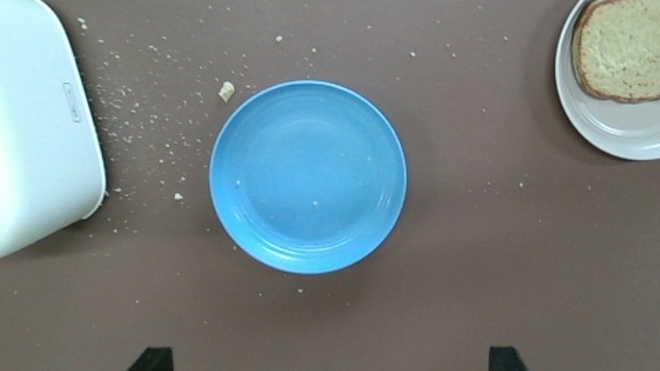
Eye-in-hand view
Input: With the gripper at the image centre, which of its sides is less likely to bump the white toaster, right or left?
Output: Right
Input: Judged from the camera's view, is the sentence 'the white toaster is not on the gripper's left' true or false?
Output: False
